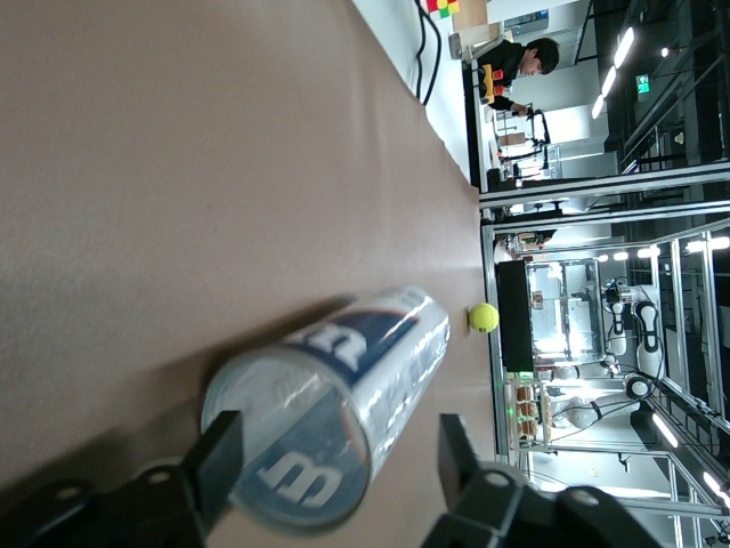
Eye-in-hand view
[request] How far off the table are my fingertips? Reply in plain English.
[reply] The tips are 63 mm up.
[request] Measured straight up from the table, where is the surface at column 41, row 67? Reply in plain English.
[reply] It's 0 mm up.
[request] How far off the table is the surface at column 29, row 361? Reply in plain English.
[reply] Its height is 0 mm.
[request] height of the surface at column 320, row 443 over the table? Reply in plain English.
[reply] It's 45 mm up.
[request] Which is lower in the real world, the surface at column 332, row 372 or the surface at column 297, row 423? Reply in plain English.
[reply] The surface at column 297, row 423 is lower.
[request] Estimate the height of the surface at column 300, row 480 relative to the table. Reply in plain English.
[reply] It's 40 mm up.
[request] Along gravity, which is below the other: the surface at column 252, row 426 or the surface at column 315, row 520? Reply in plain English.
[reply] It's the surface at column 252, row 426.
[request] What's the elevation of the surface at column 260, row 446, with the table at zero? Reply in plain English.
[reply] It's 23 mm up.
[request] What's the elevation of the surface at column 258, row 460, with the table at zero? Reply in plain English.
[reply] It's 22 mm up.
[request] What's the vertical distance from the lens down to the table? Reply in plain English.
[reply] The camera is at 134 mm.
